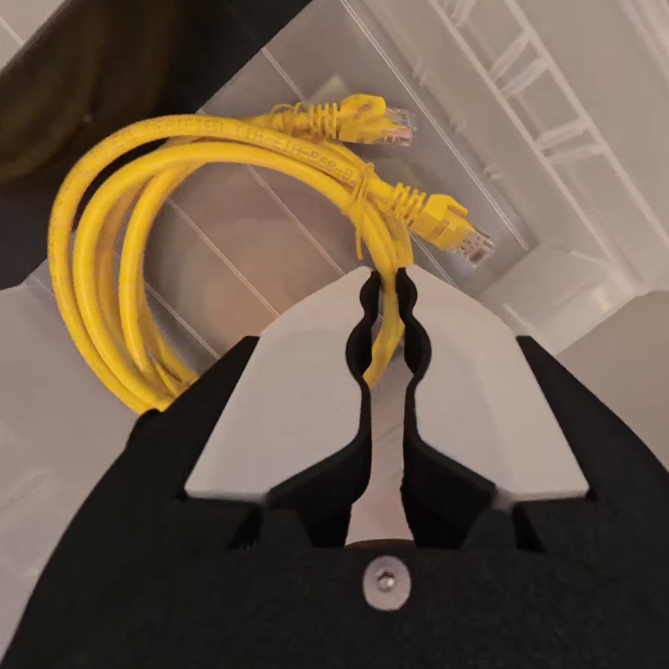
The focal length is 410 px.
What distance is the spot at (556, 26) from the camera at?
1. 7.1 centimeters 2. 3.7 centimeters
1. 7.1 centimeters
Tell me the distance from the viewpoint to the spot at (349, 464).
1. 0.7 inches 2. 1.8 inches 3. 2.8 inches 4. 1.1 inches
3. 2.8 inches
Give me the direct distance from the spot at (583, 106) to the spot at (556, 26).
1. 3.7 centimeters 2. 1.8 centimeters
2. 1.8 centimeters
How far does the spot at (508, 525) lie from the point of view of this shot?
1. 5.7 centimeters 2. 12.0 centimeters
1. 5.7 centimeters
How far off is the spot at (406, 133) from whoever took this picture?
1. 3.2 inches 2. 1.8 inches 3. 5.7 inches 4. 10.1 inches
3. 5.7 inches
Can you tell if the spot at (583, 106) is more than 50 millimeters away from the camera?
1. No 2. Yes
2. Yes
